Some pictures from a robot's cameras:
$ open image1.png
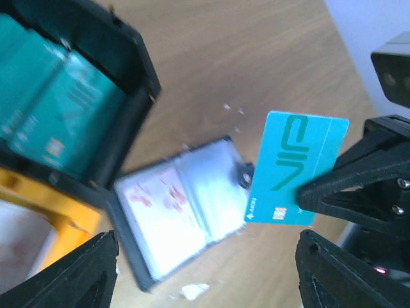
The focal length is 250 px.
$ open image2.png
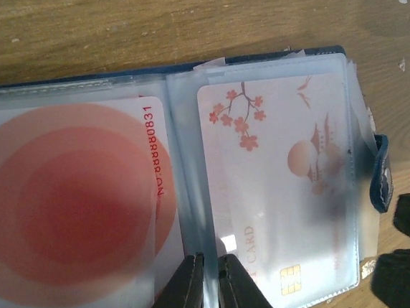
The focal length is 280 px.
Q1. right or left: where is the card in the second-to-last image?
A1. right

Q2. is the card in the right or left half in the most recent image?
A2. right

